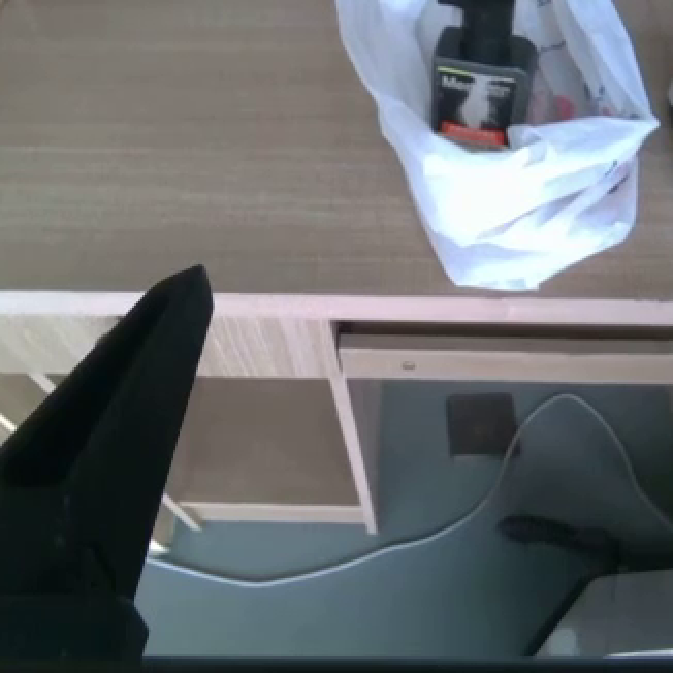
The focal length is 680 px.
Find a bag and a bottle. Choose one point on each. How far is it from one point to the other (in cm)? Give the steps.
Bag: pixel (525, 207), depth: about 38.6 cm
Bottle: pixel (484, 60), depth: about 40.6 cm
Gap across the image: about 9.4 cm
Depth gap = 40.6 - 38.6 = 2.0 cm
Distance = sqrt(gap across the image^2 + depth gap^2) = sqrt(9.4^2 + 2.0^2) = 9.6 cm
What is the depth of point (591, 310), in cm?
44.6
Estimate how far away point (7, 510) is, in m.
0.077
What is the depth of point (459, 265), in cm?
41.2
